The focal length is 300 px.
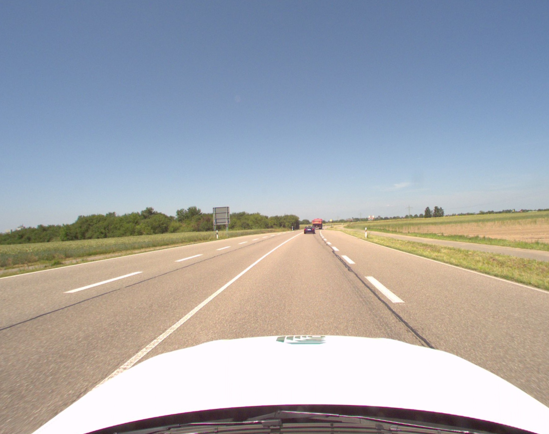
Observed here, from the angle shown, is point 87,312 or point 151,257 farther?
point 151,257

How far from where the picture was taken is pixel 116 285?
8.31 metres

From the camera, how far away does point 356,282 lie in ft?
25.3

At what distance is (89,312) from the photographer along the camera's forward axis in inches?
223

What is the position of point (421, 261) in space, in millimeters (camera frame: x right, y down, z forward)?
(6037, 1776, 11884)

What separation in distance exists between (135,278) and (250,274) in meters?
3.43

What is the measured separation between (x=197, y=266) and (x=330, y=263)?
5114mm

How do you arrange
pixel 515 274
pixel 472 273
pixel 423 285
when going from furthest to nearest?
pixel 472 273 → pixel 515 274 → pixel 423 285

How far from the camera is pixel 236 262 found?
1275cm

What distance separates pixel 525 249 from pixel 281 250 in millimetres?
12928

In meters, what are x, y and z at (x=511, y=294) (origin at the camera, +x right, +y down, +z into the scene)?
(5.01, 1.62, 5.96)

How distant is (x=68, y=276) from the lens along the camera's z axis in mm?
9962

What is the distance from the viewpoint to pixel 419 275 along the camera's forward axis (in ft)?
27.9

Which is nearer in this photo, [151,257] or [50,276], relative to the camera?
[50,276]

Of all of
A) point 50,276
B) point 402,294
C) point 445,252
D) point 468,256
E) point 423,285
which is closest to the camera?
point 402,294

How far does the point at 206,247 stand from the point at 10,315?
16.5m

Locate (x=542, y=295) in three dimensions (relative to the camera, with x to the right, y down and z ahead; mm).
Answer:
(5597, 1614, 5848)

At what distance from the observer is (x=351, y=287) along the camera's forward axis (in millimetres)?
7052

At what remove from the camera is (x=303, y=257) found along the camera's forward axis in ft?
45.3

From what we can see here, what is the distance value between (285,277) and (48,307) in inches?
209

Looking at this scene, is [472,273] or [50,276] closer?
[472,273]

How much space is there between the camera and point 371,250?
17401 mm

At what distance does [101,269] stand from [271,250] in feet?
30.7
